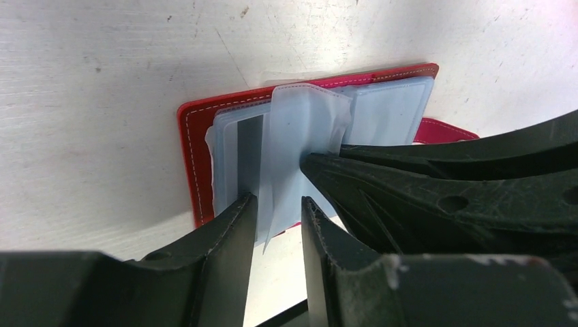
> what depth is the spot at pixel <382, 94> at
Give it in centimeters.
That's 16.1 centimeters.
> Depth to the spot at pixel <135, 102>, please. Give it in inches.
Roughly 4.1 inches.
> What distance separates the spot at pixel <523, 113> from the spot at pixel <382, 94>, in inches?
Looks like 11.5 inches.
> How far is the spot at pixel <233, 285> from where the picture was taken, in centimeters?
Somewhere near 9.0 centimeters.
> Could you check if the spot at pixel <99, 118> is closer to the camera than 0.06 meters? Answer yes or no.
no
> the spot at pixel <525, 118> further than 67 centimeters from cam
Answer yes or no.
no
